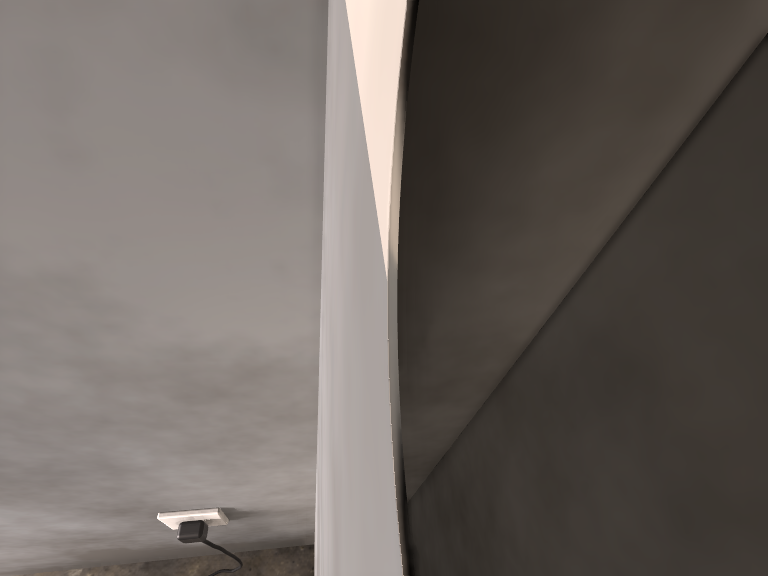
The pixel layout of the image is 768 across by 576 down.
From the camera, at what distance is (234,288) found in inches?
8.64

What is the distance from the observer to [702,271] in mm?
169

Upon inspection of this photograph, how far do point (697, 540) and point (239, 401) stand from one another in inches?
11.77

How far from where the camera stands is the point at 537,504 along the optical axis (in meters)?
0.292

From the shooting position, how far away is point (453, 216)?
0.197 m

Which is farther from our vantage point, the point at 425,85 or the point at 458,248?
the point at 458,248

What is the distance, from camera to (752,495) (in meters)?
0.149

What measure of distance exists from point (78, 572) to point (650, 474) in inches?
44.93

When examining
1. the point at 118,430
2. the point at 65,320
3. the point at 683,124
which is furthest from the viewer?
the point at 118,430

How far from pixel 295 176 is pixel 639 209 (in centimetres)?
17.2

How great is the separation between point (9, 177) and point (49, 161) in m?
0.020

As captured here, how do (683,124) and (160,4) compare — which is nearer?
(160,4)

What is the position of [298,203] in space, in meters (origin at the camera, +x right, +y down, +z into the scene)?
(-0.039, -0.039, 0.180)

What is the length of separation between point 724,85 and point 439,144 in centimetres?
11.6

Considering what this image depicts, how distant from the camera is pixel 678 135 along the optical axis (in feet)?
0.573

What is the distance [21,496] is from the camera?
44.8 centimetres

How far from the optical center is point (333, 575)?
7.0 cm

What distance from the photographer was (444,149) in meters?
0.168

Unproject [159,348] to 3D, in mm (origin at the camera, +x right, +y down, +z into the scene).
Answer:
(-146, 39, 256)

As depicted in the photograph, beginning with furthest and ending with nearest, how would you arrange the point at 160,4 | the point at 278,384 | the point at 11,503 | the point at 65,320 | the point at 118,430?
the point at 11,503 > the point at 118,430 > the point at 278,384 > the point at 65,320 > the point at 160,4

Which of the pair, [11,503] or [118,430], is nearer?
[118,430]

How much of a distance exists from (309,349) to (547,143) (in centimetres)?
19.4

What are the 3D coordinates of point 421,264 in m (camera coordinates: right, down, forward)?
(0.021, -0.013, 0.222)
